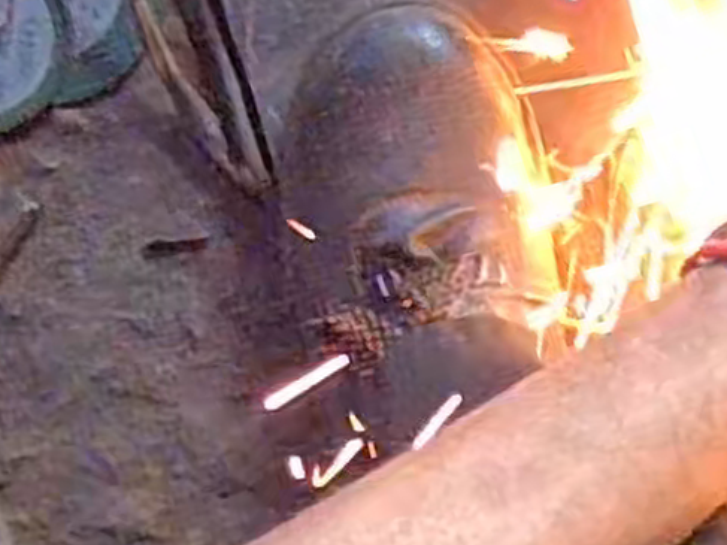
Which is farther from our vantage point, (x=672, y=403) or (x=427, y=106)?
(x=427, y=106)

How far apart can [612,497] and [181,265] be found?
0.951 feet

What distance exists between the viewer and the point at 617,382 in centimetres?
25.7

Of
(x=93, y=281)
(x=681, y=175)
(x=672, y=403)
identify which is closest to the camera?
(x=672, y=403)

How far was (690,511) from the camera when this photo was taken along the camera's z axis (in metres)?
0.262

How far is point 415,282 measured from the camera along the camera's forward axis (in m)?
0.407

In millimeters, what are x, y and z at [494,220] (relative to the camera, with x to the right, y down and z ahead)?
(47, -19, 413)

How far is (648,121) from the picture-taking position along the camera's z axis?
0.456m

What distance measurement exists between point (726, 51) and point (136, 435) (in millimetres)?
303

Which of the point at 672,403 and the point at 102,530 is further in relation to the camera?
the point at 102,530

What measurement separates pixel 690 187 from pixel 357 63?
0.144 meters

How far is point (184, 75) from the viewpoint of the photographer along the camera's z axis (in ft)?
1.572

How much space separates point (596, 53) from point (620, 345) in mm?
222

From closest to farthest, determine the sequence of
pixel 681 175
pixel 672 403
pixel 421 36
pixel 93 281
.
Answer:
1. pixel 672 403
2. pixel 421 36
3. pixel 681 175
4. pixel 93 281

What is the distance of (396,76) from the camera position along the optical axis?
1.361 feet

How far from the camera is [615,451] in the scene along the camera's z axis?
250 mm

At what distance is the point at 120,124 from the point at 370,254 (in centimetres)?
14.5

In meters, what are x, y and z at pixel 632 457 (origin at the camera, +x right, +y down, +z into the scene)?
(0.057, 0.039, 0.252)

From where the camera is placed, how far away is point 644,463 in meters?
0.253

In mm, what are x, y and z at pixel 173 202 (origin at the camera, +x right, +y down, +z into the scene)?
(-85, -31, 497)

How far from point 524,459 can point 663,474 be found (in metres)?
0.032

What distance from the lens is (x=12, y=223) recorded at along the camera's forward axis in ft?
1.659

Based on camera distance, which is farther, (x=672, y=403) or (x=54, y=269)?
(x=54, y=269)
